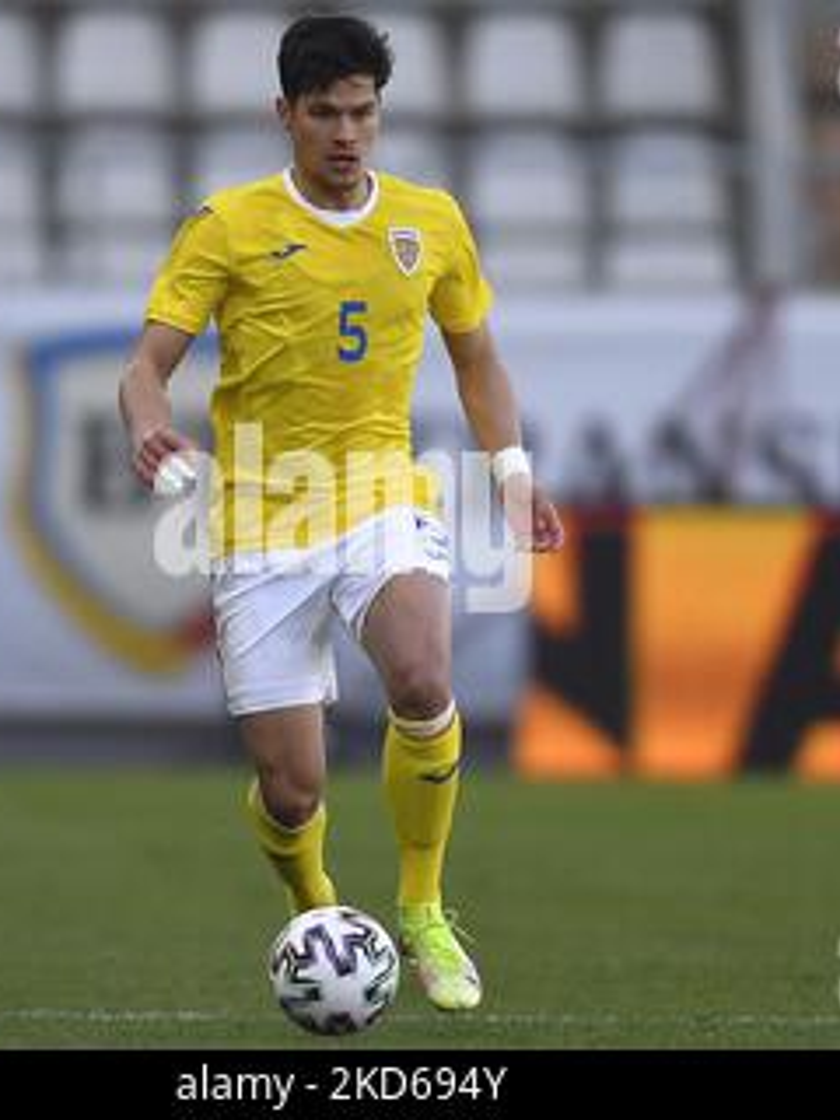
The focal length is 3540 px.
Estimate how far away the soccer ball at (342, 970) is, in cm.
814.8
